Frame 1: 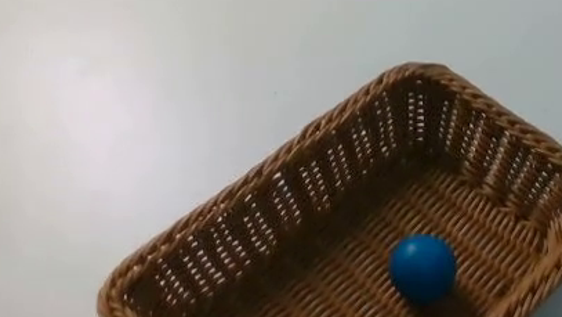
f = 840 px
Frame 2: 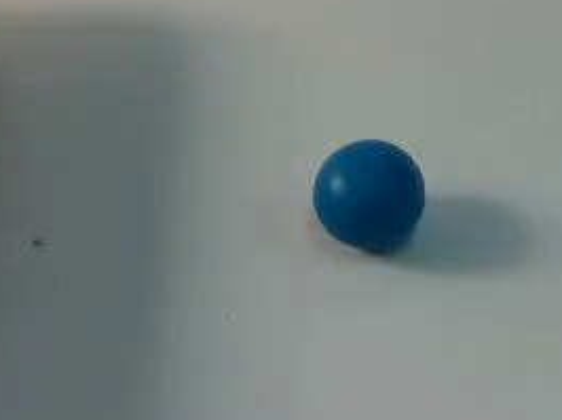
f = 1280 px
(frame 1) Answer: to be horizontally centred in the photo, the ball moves left.
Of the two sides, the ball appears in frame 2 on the right.
